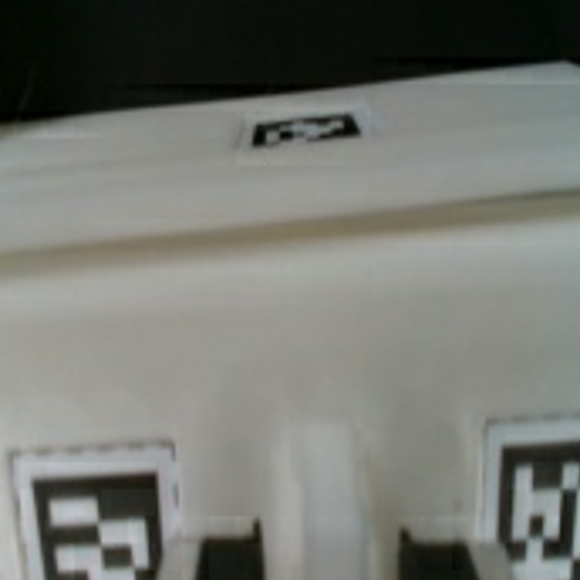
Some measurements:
**Question:** dist the surface at column 224, row 537 to the surface at column 59, row 551 (mm)? No need to be exact. Use a full sentence.
**Answer:** The vector from the surface at column 224, row 537 to the surface at column 59, row 551 has a length of 27 millimeters.

**Question:** In this picture, how far from the camera is the surface at column 362, row 254 (mm)? No need to be exact. Use a full sentence.
**Answer:** The distance between the camera and the surface at column 362, row 254 comes out to 76 millimeters.

**Question:** how much farther is the surface at column 257, row 79 compared to the surface at column 48, row 574
I need it in mm. No need to be exact. Use a full sentence.
**Answer:** From the camera, the surface at column 257, row 79 is more distant than the surface at column 48, row 574 by 41 millimeters.

**Question:** Could you check if the surface at column 332, row 453 is closer to the camera than 40 millimeters? Return a boolean.
**Answer:** False

